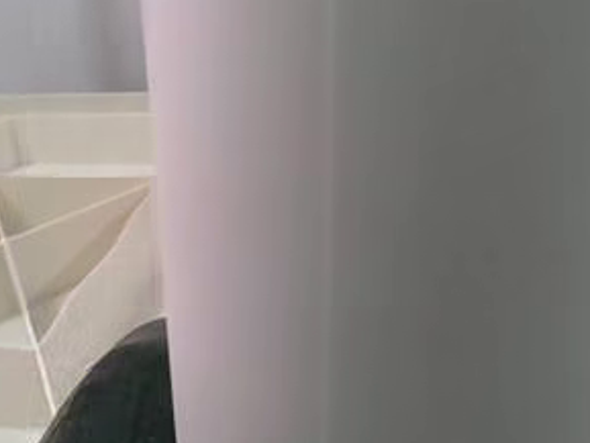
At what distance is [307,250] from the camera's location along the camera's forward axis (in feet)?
0.173

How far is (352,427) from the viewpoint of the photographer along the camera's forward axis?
0.054m

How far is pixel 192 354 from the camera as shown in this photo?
5.9cm

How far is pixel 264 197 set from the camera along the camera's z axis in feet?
0.175

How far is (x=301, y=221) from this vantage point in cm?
5.3

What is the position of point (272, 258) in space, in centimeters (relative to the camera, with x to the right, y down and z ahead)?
(-0.1, 0.2, 5.3)

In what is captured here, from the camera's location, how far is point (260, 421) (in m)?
0.056

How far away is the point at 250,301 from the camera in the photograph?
54 millimetres

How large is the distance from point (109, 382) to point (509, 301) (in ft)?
0.117

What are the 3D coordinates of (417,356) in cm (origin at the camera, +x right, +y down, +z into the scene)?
(0.8, 0.9, 5.2)

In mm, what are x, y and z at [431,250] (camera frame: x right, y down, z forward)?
(9, 2, 52)

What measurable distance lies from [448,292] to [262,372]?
1.3 cm

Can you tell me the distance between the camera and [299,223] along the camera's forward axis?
5.3 cm

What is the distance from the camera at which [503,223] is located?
0.052 meters
